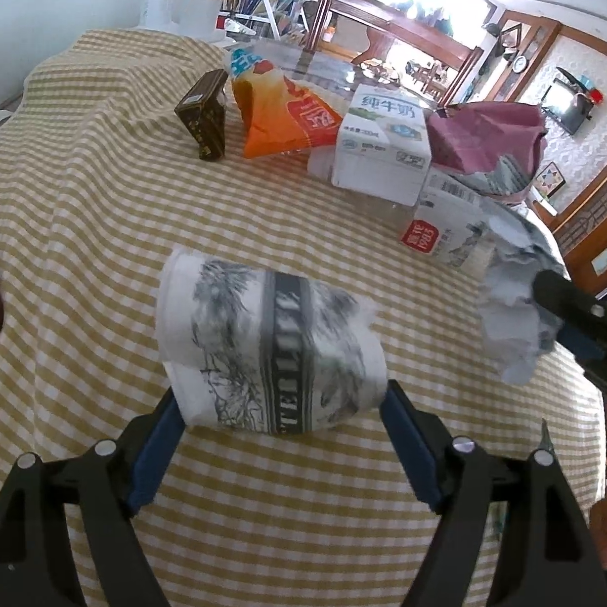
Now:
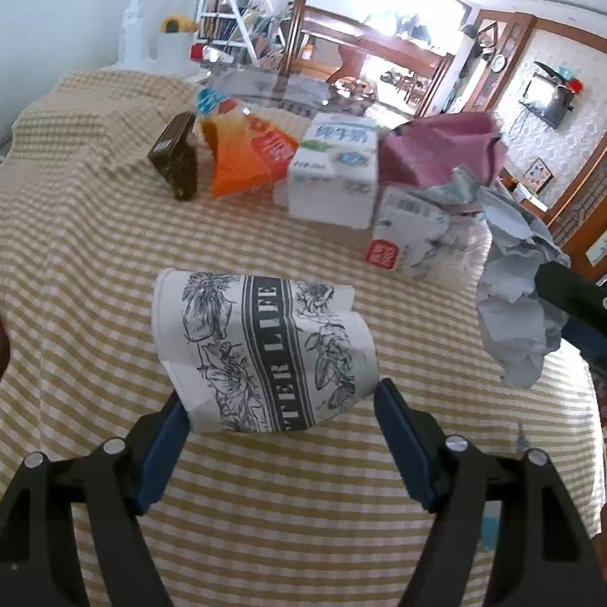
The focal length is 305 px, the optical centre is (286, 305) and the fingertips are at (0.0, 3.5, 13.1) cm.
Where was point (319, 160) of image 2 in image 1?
[370, 127]
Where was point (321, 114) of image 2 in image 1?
[363, 85]
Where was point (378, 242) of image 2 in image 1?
[418, 223]
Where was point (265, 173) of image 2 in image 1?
[303, 138]
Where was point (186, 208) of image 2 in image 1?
[211, 169]
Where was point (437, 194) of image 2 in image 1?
[480, 180]
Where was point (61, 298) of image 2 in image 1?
[67, 256]
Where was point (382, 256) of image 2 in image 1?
[420, 238]
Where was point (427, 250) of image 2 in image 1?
[469, 237]
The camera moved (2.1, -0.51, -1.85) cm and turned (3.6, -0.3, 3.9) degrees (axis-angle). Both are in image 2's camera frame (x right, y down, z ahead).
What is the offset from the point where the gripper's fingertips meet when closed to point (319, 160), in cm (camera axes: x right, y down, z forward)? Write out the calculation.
Match in image 1: (370, 127)
Lens distortion: too large to triangulate
Estimated depth ≈ 17.0 cm
Right of the camera ≈ 2.0 cm
Down from the camera ≈ -8.8 cm
Offset = (right, down, depth) − fingertips = (2.0, -8.8, 17.0) − (0.0, 3.5, 13.1) = (2.0, -12.3, 3.9) cm
Between the fingers? no
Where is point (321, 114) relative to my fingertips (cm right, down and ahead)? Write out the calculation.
Match in image 1: (363, 85)
Lens distortion: too large to triangulate
Estimated depth ≈ 21.7 cm
Right of the camera ≈ 2.9 cm
Down from the camera ≈ -15.9 cm
Offset = (right, down, depth) − fingertips = (2.9, -15.9, 21.7) − (0.0, 3.5, 13.1) = (2.9, -19.4, 8.6) cm
Between the fingers? no
